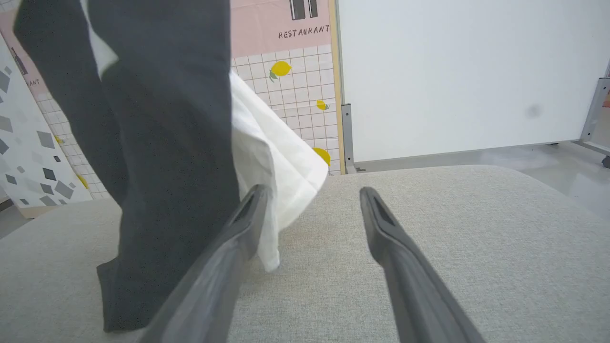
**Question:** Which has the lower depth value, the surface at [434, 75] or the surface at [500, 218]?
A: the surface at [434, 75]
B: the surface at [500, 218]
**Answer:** B

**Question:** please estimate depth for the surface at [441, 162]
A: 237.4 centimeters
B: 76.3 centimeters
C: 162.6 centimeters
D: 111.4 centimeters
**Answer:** D

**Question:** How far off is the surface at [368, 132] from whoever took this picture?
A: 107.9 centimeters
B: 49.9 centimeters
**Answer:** A

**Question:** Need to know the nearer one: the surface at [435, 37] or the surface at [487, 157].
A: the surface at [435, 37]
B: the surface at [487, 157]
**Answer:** A

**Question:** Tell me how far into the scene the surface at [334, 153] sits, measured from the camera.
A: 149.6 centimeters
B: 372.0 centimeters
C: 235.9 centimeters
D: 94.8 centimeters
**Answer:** D

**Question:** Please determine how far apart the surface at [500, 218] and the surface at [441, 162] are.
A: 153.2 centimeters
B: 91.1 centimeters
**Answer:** B

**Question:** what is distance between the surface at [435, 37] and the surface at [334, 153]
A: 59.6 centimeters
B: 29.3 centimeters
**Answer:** A

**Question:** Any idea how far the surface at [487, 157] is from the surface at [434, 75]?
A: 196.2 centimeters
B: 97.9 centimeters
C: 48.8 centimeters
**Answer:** C

